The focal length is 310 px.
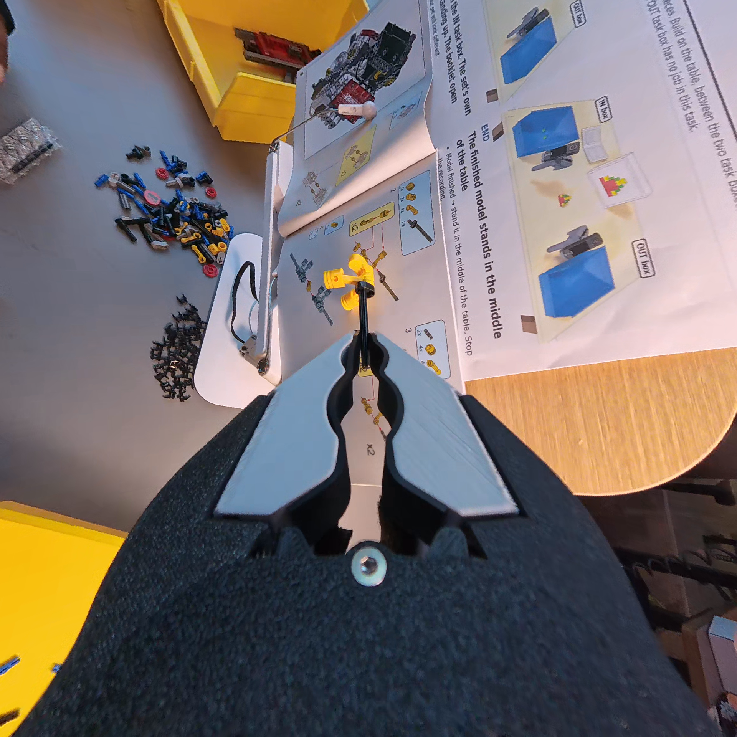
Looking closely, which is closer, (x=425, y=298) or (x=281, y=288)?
(x=425, y=298)

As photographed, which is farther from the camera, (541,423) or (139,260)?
(139,260)

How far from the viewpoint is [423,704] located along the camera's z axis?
0.039 metres

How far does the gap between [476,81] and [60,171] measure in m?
0.398

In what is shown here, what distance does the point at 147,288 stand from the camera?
33.1 centimetres

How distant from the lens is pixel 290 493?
2.66 inches

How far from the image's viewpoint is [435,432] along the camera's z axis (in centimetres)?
8.3

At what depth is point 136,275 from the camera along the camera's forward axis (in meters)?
0.328

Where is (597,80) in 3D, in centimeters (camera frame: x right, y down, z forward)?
(10.4, -13.0, 14.0)

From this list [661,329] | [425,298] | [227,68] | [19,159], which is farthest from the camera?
[227,68]

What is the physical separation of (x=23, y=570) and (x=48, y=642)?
5.8cm

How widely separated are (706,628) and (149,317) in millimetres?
1637

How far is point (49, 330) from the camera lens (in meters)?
0.281

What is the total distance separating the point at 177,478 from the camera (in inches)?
2.80

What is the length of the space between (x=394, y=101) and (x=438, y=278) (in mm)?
142

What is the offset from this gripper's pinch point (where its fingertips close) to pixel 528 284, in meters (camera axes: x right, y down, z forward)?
(0.071, -0.023, -0.015)

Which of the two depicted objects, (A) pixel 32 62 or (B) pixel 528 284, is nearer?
(B) pixel 528 284

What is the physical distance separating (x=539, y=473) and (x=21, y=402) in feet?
1.260

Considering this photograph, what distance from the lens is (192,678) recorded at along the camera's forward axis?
0.040m

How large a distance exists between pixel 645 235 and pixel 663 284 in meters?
0.021

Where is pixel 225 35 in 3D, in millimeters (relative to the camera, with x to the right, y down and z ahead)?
(-209, -486, 451)

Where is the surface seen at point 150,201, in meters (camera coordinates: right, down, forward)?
(-0.244, -0.187, 0.347)

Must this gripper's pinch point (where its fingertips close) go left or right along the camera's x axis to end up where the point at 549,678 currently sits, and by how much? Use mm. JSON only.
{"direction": "right", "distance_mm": 24}

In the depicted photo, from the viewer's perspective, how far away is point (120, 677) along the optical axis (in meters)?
0.041

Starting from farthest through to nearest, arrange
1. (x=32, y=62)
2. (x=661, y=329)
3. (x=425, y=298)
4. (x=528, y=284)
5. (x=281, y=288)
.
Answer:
(x=32, y=62) > (x=281, y=288) > (x=425, y=298) > (x=528, y=284) > (x=661, y=329)

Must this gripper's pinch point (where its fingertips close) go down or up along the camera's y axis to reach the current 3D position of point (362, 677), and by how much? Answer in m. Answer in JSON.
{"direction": "down", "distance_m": 0.055}

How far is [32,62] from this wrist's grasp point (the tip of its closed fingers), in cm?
48.8
